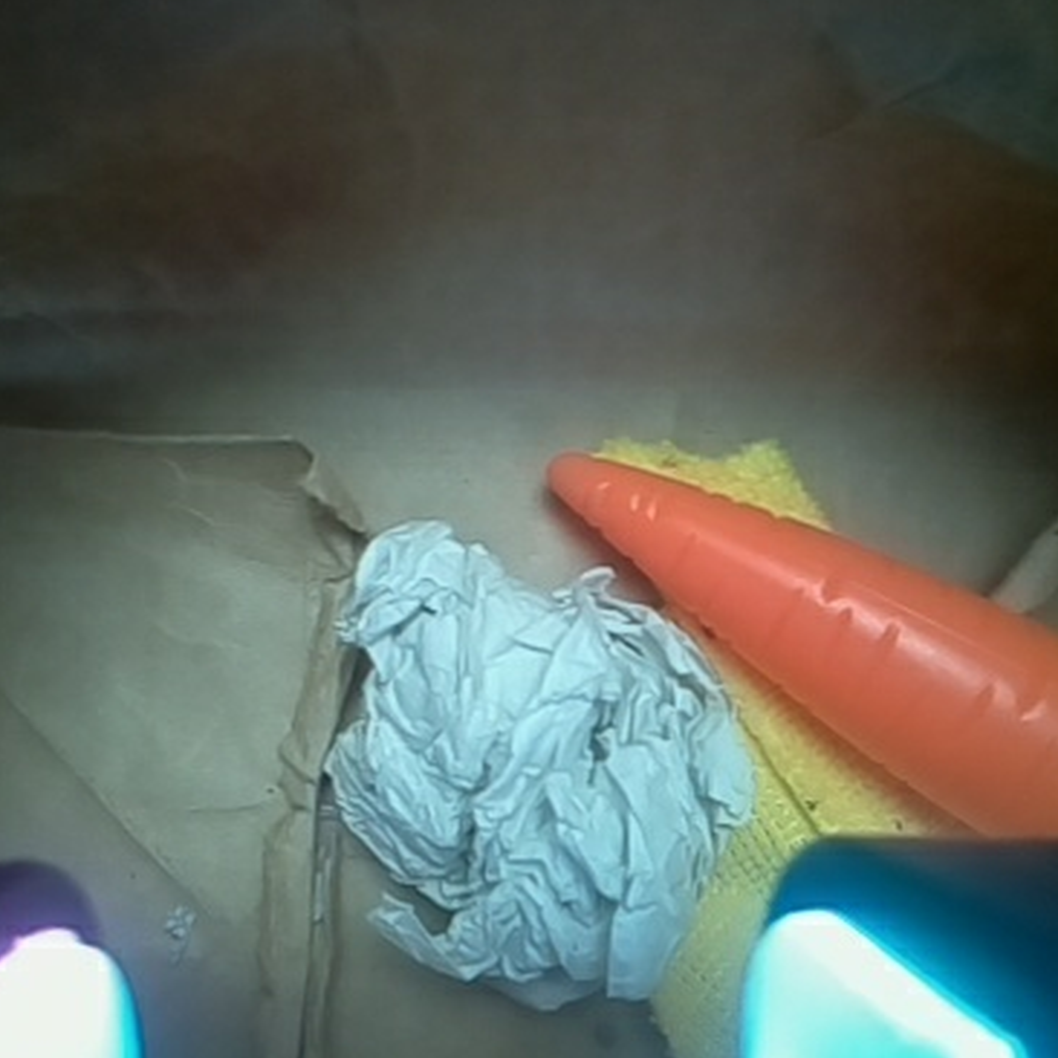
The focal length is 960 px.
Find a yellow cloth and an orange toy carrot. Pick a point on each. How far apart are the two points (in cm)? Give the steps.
Yellow cloth: at (822, 787), depth ≈ 13.9 cm
Orange toy carrot: at (1018, 729), depth ≈ 12.0 cm
Gap across the image ≈ 2.1 cm
Depth gap = 13.9 − 12.0 = 1.9 cm
Straight-line distance = √(gap across the image² + depth gap²) = √(2.1² + 1.9²) = 2.8 cm
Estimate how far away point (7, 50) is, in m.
0.100
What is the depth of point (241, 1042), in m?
0.129
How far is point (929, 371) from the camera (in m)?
0.158
